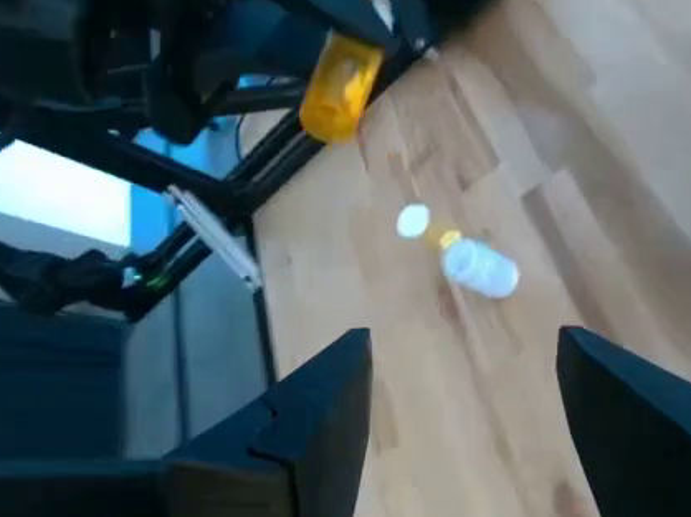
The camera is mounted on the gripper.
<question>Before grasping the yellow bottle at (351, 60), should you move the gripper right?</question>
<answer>No</answer>
